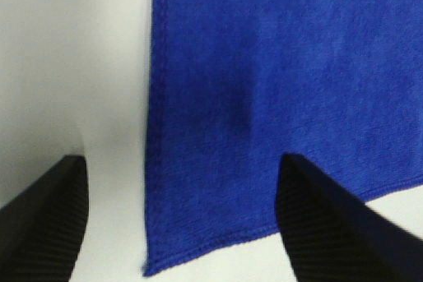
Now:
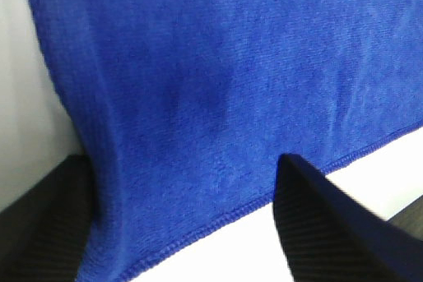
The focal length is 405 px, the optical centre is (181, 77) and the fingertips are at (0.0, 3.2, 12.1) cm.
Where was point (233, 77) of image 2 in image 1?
[328, 73]
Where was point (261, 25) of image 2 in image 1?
[356, 26]
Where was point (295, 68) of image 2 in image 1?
[386, 72]
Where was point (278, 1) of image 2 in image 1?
[372, 4]
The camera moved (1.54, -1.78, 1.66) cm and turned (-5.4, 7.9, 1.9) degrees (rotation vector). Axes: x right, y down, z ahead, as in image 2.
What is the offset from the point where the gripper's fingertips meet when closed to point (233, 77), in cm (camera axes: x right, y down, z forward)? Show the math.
Match in image 1: (328, 73)
Lens distortion: small
Corrected for the turn = (328, 73) rotated by (5.4, -7.9, -1.9) degrees = (267, 32)
Parallax in y = 32 - 77 = -45 px
Pixels from centre = 32 - 77 = -45 px
Depth = (focal length * move down - pixels from centre * move ahead) / parallax = (405 * (-1.78) - (-45) * 1.66) / (-45) = (-720.9 - (-74.7)) / (-45) = -646.2 / (-45) = 14.4 cm
Right of the camera = (x - centre x) * depth / focal length = (233 - 181) * 14.4 / 405 = 1.8 cm
Down from the camera = (y - centre y) * depth / focal length = (77 - 77) * 14.4 / 405 = 0.0 cm
From the fingertips = (right, down, depth) - fingertips = (1.8, 0.0, 14.4) - (0.0, 3.2, 12.1) = (1.8, -3.2, 2.3) cm
Is that point where the fingertips would close? no
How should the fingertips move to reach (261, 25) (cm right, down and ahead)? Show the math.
Match in image 1: (356, 26)
Lens distortion: small
Corrected for the turn = (356, 26) rotated by (5.4, -7.9, -1.9) degrees = (293, -15)
Parallax in y = -15 - 25 = -40 px
Pixels from centre = -15 - 77 = -92 px
Depth = (focal length * move down - pixels from centre * move ahead) / parallax = (405 * (-1.78) - (-92) * 1.66) / (-40) = (-720.9 - (-152.72)) / (-40) = -568.18 / (-40) = 14.2 cm
Right of the camera = (x - centre x) * depth / focal length = (261 - 181) * 14.2 / 405 = 2.8 cm
Down from the camera = (y - centre y) * depth / focal length = (25 - 77) * 14.2 / 405 = -1.8 cm
From the fingertips = (right, down, depth) - fingertips = (2.8, -1.8, 14.2) - (0.0, 3.2, 12.1) = (2.8, -5.0, 2.1) cm
Is that point where the fingertips would close? no
